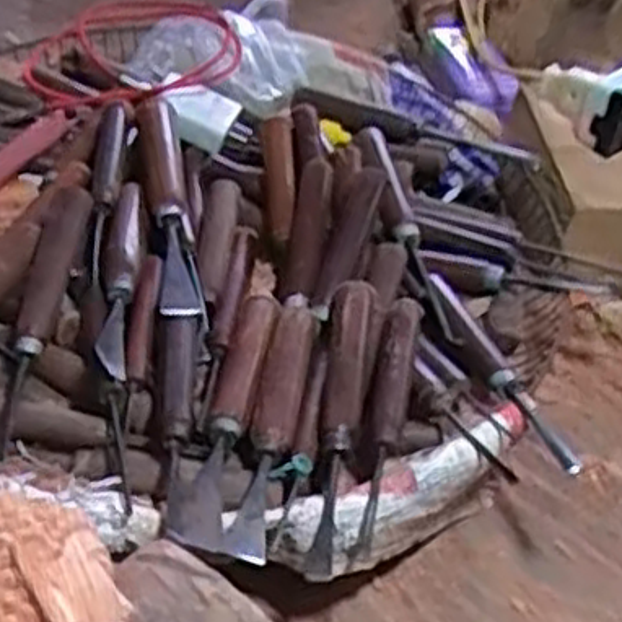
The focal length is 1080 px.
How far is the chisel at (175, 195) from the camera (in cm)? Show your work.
Endpoints: (156, 96), (183, 318)
Actual span ≈ 14.4 cm
Span in the image = √((183 - 156)² + (318 - 96)²) = 224 px
Distance from the camera = focal length · actual span / span in the image = 1080 · 14.4 / 224 = 69.4 cm
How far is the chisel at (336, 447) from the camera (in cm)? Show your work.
Endpoints: (355, 281), (325, 579)
Actual span ≈ 16.1 cm
Span in the image = √((355 - 325)² + (579 - 281)²) = 300 px
Distance from the camera = focal length · actual span / span in the image = 1080 · 16.1 / 300 = 58.0 cm
